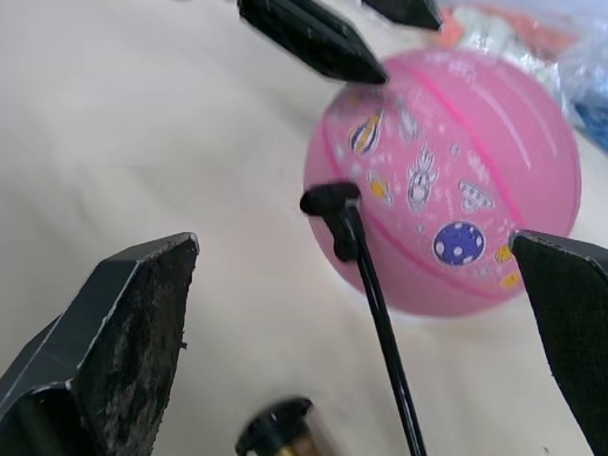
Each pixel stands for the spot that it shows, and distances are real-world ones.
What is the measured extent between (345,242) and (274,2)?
12.8 cm

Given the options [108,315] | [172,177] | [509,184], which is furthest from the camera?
[172,177]

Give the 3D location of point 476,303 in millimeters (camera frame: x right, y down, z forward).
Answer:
(99, 43, 262)

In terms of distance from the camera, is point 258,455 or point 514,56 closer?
point 258,455

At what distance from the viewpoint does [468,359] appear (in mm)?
306

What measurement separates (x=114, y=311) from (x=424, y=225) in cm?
19.3

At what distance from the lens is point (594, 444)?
2.89 inches

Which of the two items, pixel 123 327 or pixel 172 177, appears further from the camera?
pixel 172 177

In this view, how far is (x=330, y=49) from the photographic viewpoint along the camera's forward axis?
226 millimetres

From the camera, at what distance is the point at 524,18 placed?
0.61 m

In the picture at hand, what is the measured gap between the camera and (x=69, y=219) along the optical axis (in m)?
0.34

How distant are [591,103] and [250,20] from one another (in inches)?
17.62

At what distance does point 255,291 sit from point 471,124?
17.6cm

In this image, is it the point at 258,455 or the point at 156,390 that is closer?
the point at 156,390

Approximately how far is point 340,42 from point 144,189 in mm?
215

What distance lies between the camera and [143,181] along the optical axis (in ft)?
1.23

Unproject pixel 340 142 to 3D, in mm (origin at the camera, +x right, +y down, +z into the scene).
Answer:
(21, -49, 261)

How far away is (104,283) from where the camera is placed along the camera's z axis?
69 mm

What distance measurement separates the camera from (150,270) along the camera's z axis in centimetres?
7.6

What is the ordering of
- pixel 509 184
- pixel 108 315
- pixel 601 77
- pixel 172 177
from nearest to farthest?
pixel 108 315
pixel 509 184
pixel 172 177
pixel 601 77

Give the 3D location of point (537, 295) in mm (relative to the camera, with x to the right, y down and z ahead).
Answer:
(47, 14, 92)

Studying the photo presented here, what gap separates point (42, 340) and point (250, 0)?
0.727 feet

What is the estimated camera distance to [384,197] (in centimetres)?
24.2
